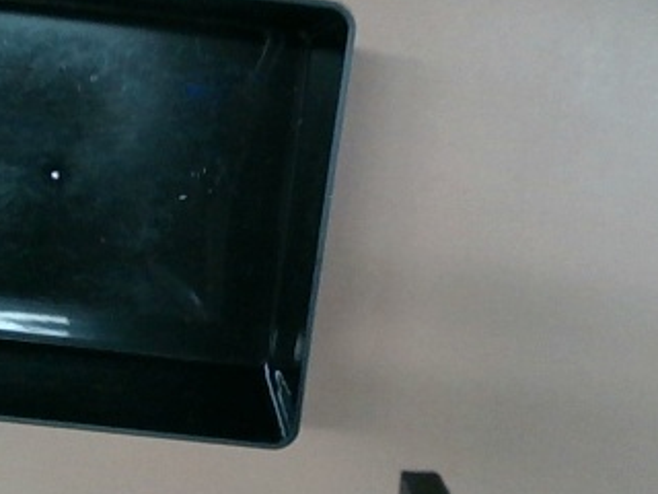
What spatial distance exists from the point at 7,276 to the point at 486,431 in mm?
337

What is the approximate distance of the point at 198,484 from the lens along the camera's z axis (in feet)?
1.790

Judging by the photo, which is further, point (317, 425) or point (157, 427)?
point (317, 425)

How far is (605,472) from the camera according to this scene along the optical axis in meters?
0.584

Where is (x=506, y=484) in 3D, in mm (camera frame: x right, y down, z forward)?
(120, 162, 576)

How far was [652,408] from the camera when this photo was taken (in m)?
0.578

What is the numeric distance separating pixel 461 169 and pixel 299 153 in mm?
106

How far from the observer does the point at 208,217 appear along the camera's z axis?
19.94 inches

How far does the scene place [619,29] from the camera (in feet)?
1.700

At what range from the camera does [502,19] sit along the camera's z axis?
50.6 centimetres

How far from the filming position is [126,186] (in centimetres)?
49.5

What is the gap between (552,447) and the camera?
574 mm

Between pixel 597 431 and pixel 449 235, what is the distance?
174 mm

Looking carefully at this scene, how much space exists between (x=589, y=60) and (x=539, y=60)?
0.032 metres

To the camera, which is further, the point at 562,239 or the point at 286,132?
the point at 562,239

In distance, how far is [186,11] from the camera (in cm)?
46.2

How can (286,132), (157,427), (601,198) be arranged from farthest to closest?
1. (601,198)
2. (286,132)
3. (157,427)

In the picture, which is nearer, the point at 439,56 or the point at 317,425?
the point at 439,56

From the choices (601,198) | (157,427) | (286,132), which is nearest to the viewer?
(157,427)

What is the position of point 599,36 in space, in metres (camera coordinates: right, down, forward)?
(0.168, -0.133, 0.517)

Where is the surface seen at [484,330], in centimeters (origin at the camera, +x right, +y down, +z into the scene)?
(10.1, 5.4, 54.9)

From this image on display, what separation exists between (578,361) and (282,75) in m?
0.276

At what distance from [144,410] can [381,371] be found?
16.8 centimetres
